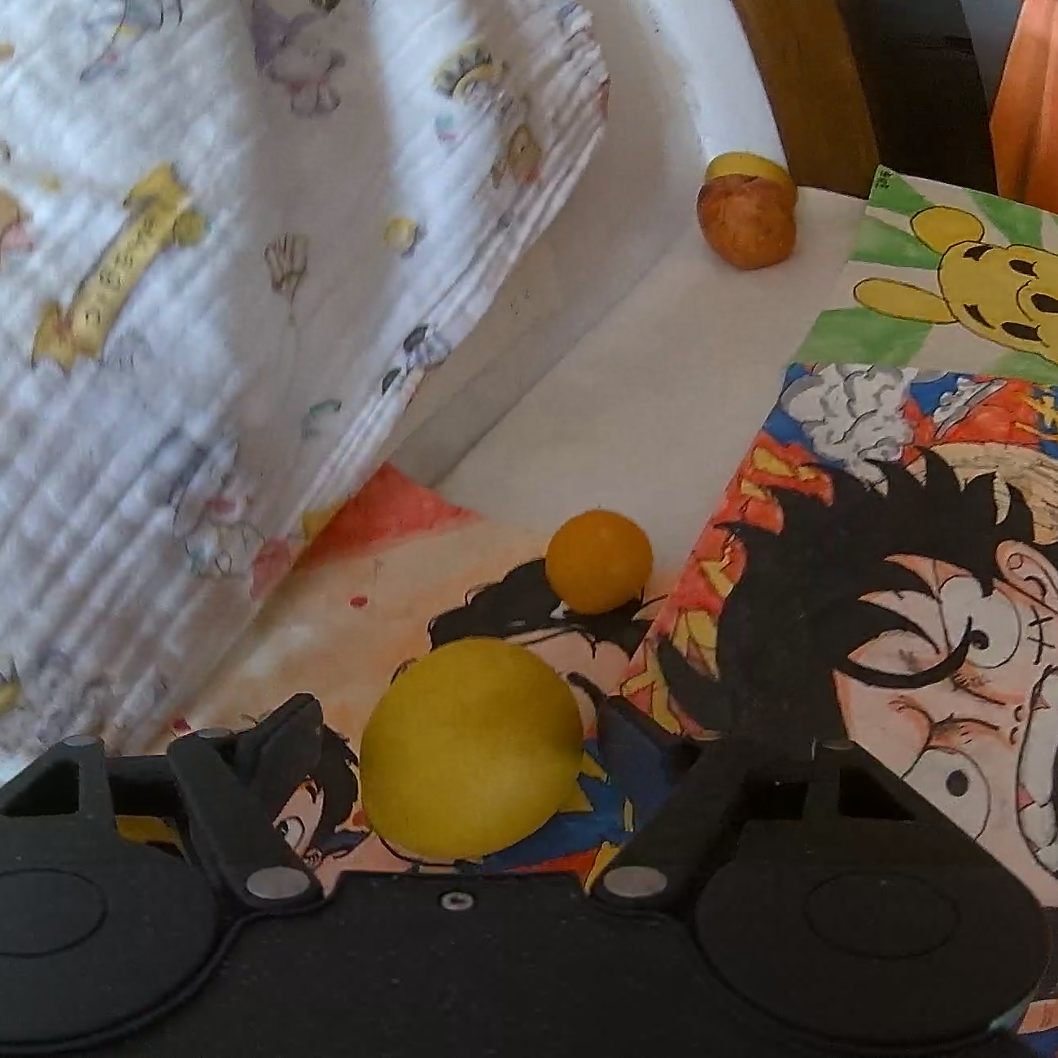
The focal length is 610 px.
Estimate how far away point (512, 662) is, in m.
0.14
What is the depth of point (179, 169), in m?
0.14
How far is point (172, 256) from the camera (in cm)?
15.2
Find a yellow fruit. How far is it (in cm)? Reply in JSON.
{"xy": [471, 747], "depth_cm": 13.4}
